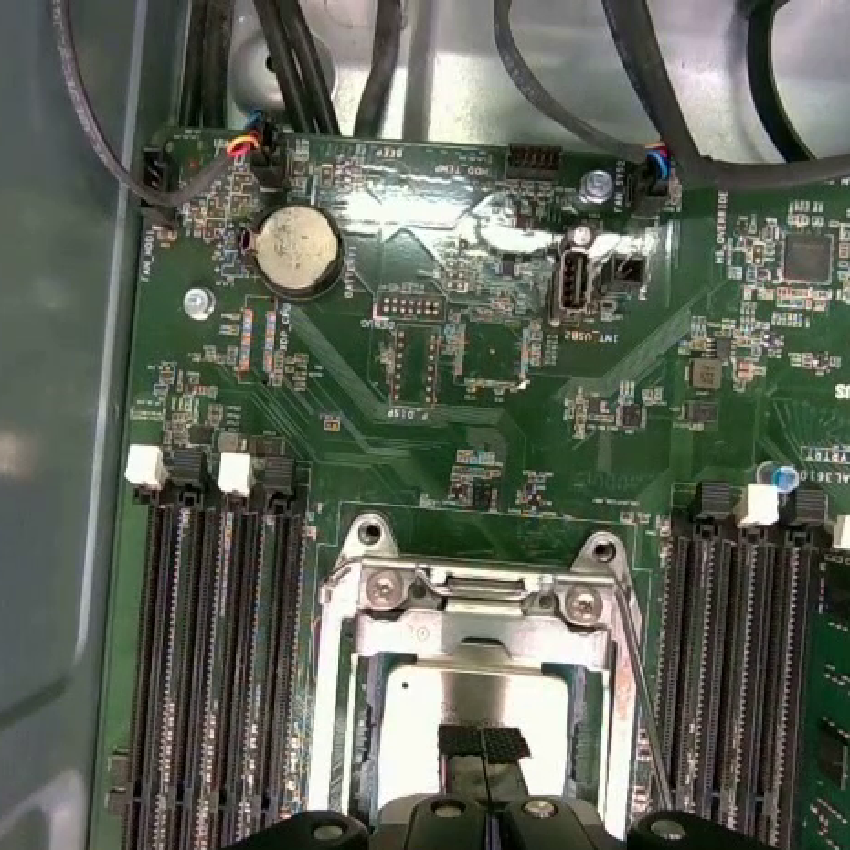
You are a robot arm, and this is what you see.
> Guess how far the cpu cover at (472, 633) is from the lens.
16.7 cm.
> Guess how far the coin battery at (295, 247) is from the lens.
17.1 cm.
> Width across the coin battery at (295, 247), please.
2.3 cm.
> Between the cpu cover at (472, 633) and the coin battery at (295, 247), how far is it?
9.9 cm.
